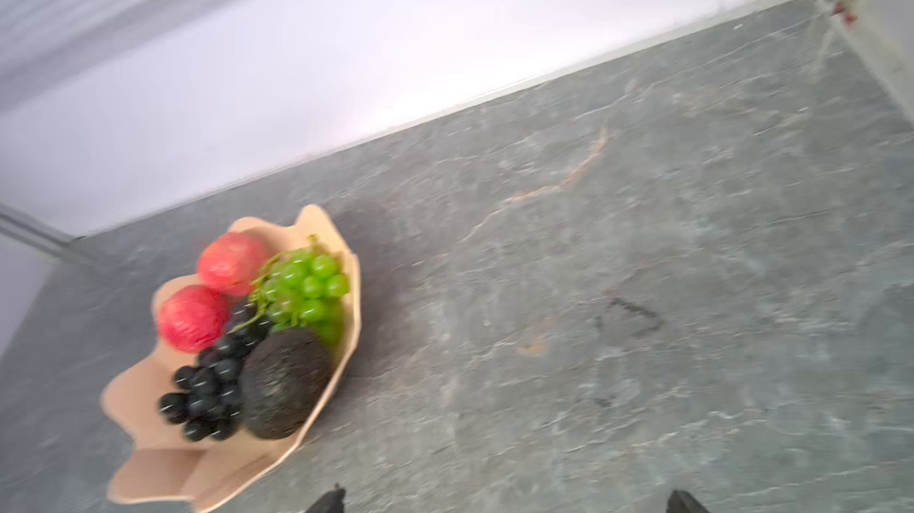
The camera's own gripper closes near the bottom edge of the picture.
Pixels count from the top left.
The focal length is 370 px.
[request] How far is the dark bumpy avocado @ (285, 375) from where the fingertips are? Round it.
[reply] About 22 cm.
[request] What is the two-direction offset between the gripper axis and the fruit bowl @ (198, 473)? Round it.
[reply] Left by 24 cm, down by 16 cm.
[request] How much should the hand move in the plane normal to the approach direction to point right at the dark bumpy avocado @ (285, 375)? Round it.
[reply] Left by 15 cm, down by 7 cm.
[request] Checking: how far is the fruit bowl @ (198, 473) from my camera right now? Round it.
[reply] About 29 cm.
